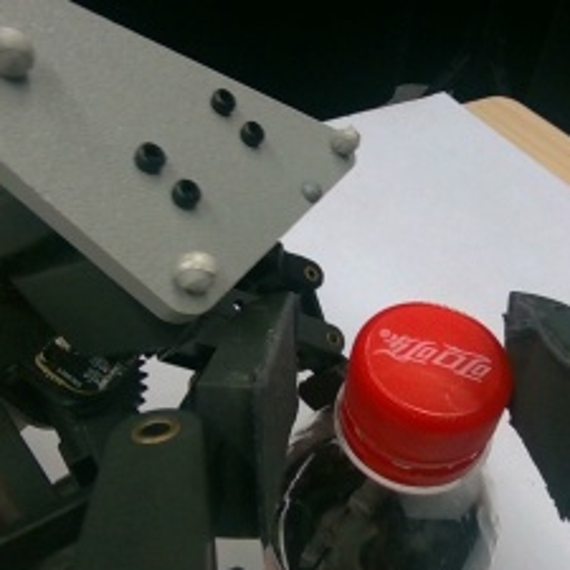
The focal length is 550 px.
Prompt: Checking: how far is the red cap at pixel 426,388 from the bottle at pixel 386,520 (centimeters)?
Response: 3.9 cm

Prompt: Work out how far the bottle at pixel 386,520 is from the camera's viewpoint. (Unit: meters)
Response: 0.116 m

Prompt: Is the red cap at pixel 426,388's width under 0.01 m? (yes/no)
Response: no

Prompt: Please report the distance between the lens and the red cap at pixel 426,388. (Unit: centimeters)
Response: 9.3 cm

